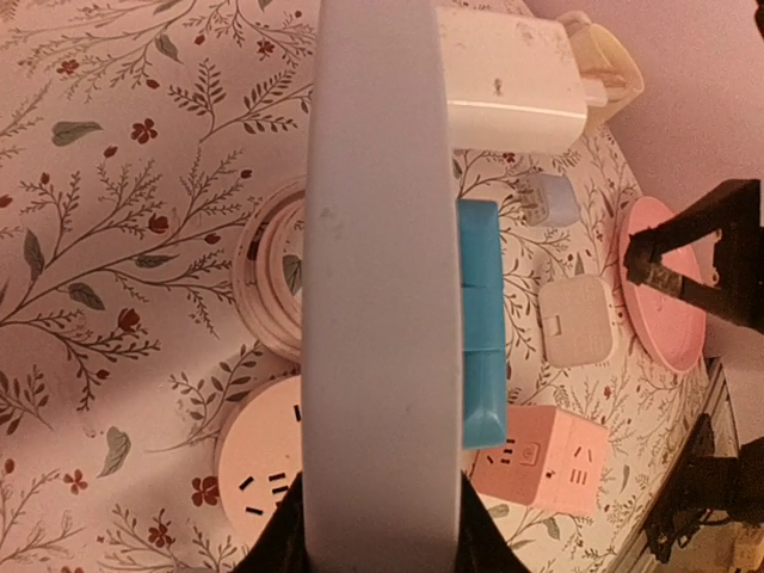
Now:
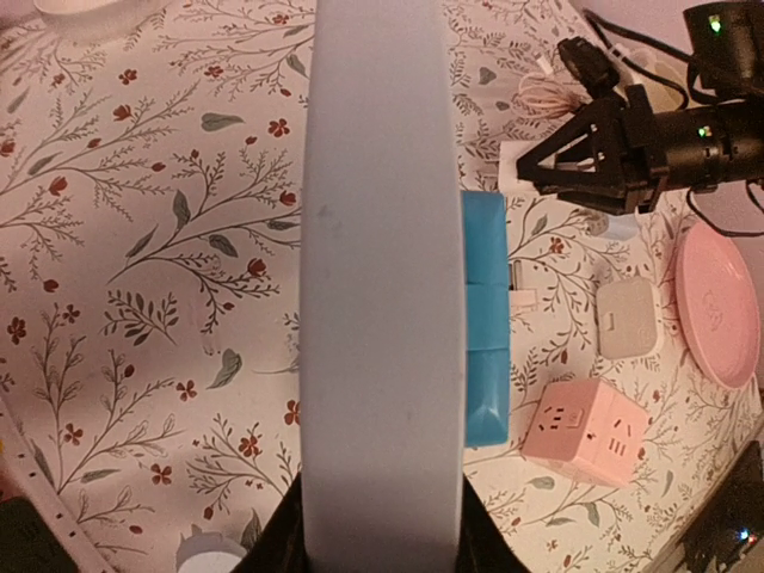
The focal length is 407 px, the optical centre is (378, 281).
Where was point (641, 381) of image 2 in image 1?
[591, 380]
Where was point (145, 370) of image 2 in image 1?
[25, 463]
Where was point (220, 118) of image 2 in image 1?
[74, 127]
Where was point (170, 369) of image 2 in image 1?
[52, 459]
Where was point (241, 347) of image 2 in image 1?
[126, 424]
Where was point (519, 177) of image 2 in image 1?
hidden
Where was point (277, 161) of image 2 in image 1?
[143, 176]
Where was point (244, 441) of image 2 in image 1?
[152, 530]
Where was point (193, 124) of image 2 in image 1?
[43, 139]
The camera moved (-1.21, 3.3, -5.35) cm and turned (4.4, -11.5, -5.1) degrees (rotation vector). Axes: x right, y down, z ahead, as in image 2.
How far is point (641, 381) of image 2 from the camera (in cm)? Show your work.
Same point in image 1: (591, 380)
Lens distortion: too large to triangulate
Depth ≈ 31.2 cm
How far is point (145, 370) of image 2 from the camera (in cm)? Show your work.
Same point in image 1: (25, 463)
Lens distortion: too large to triangulate
Depth ≈ 21.3 cm
